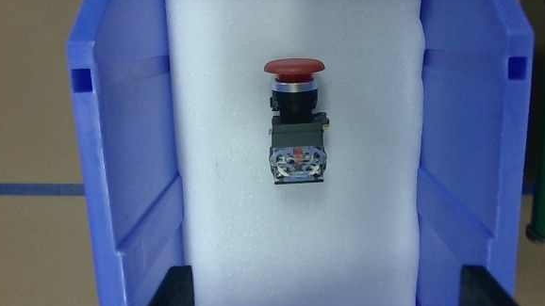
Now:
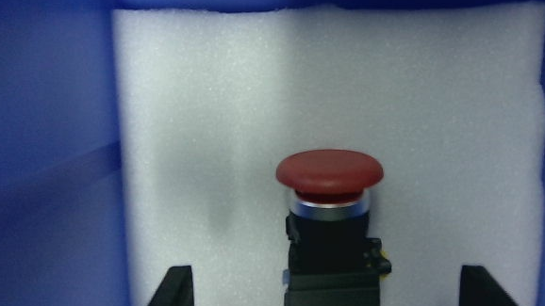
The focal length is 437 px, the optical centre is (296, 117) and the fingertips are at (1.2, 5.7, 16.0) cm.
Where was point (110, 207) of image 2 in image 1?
[164, 95]
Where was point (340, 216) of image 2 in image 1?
[300, 89]
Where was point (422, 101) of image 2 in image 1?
[350, 29]
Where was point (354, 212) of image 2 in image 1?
[308, 88]
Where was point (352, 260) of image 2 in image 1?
[307, 116]
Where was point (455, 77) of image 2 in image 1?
[370, 15]
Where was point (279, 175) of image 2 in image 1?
[266, 69]
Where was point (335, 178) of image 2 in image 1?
[296, 67]
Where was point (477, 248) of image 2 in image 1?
[384, 119]
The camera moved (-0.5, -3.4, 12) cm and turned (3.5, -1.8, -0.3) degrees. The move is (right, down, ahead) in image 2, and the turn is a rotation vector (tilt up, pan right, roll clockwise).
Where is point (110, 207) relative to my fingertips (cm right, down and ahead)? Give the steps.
Match in image 1: (164, 95)
Lens distortion: small
Corrected for the turn = (164, 95) rotated by (-3.5, 1.8, 0.3) degrees = (179, 121)
Disparity in y = 121 - 207 = -86 px
Pixels from centre = 121 - 117 = 4 px
Depth = (focal length * move down - pixels from centre * move ahead) / disparity = (437 * (-3.4) - 4 * 12) / (-86) = (-1485.8 - 48) / (-86) = -1533.8 / (-86) = 17.8 cm
Right of the camera = (x - centre x) * depth / focal length = (110 - 296) * 17.8 / 437 = -7.6 cm
Down from the camera = (y - centre y) * depth / focal length = (207 - 117) * 17.8 / 437 = 3.7 cm
From the fingertips = (right, down, depth) - fingertips = (-7.6, 3.7, 17.8) - (1.2, 5.7, 16.0) = (-8.8, -2.0, 1.8) cm
Would the fingertips close on that exact spot? no
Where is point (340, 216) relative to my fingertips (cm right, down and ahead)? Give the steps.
Match in image 1: (300, 89)
Lens distortion: small
Corrected for the turn = (300, 89) rotated by (-3.5, 1.8, 0.3) degrees = (314, 116)
Disparity in y = 116 - 216 = -100 px
Pixels from centre = 116 - 117 = -1 px
Depth = (focal length * move down - pixels from centre * move ahead) / disparity = (437 * (-3.4) - (-1) * 12) / (-100) = (-1485.8 - (-12)) / (-100) = -1473.8 / (-100) = 14.7 cm
Right of the camera = (x - centre x) * depth / focal length = (340 - 296) * 14.7 / 437 = 1.5 cm
Down from the camera = (y - centre y) * depth / focal length = (216 - 117) * 14.7 / 437 = 3.3 cm
From the fingertips = (right, down, depth) - fingertips = (1.5, 3.3, 14.7) - (1.2, 5.7, 16.0) = (0.3, -2.4, -1.3) cm
Would the fingertips close on that exact spot? no
